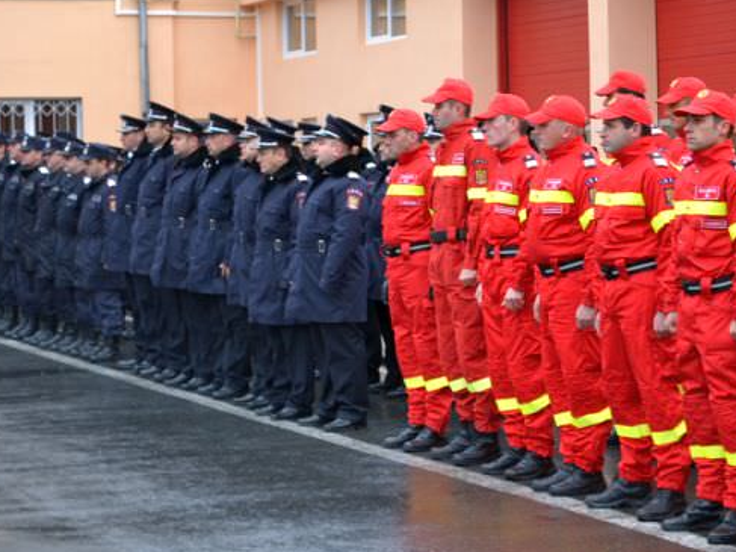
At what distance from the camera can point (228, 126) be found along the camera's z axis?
15.7 metres

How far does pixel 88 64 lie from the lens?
1329 inches

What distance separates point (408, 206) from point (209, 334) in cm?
407

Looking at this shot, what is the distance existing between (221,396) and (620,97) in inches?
235

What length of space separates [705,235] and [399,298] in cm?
373

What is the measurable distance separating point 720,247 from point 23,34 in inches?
1007

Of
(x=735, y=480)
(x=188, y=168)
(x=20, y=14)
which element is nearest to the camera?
(x=735, y=480)

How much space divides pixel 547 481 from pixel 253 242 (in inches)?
182

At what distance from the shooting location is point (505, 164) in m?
11.4

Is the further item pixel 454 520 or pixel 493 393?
pixel 493 393

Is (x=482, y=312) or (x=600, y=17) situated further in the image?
(x=600, y=17)

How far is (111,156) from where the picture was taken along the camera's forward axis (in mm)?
18783

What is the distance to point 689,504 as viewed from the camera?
998 centimetres

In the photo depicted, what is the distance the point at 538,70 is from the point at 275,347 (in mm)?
11072

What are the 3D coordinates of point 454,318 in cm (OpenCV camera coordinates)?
(53, 26, 1206)

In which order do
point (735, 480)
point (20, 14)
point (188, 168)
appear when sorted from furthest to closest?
point (20, 14), point (188, 168), point (735, 480)

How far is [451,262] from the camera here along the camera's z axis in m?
12.0

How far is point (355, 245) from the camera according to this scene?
1353cm

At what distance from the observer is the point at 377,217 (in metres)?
14.9

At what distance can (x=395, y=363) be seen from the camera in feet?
52.4

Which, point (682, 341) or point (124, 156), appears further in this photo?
point (124, 156)

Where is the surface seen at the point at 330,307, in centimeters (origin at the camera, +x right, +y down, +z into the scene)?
(-26, 22, 1356)

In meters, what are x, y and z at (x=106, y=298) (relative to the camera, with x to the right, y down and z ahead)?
(-2.49, 0.22, 18.61)
